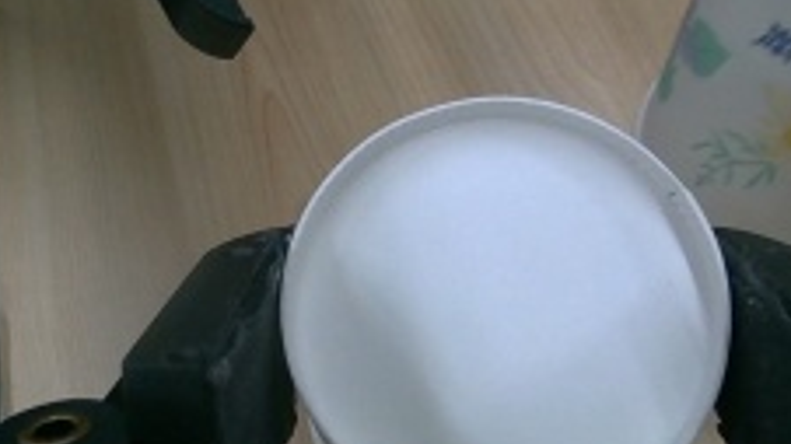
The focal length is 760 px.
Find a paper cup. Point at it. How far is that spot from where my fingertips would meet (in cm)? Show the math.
Where the fingertips would meet: pixel (496, 288), depth ~ 11.2 cm
Paper cup: pixel (505, 319), depth ~ 9.0 cm
Ahead = object depth - fingertip depth = 9.0 - 11.2 = -2.2 cm
Right of the fingertips ~ -0.1 cm
Down from the fingertips ~ 0.2 cm
Total distance = sqrt(ahead**2 + right**2 + down**2) = sqrt((-2.2)**2 + (-0.1)**2 + 0.2**2) = 2.2 cm
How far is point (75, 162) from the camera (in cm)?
32.4
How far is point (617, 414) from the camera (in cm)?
8.6
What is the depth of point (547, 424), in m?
0.09
